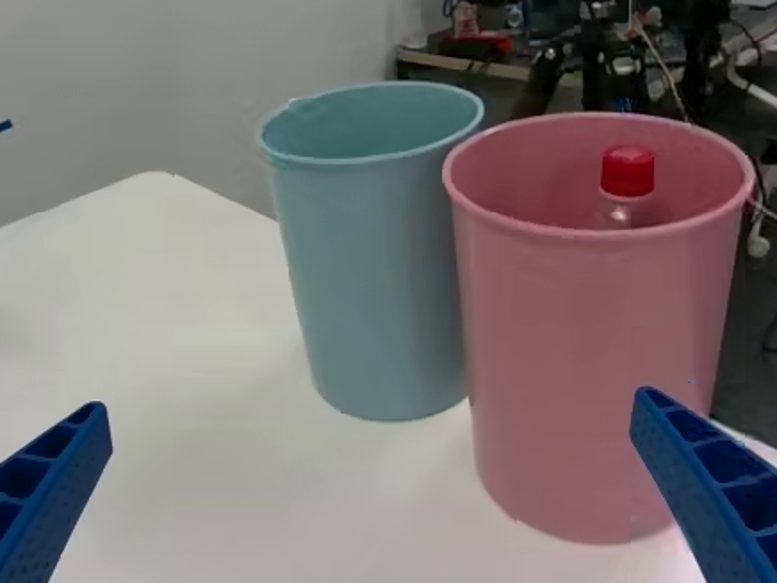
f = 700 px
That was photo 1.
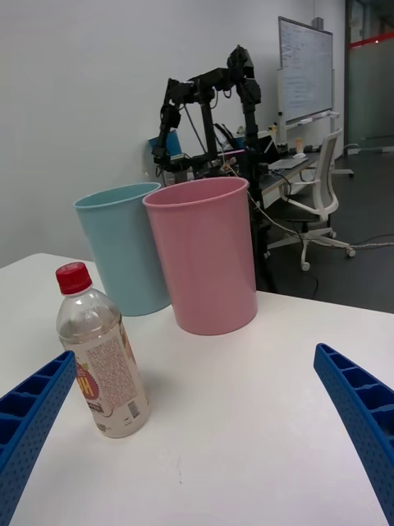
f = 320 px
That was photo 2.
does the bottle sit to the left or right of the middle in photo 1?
right

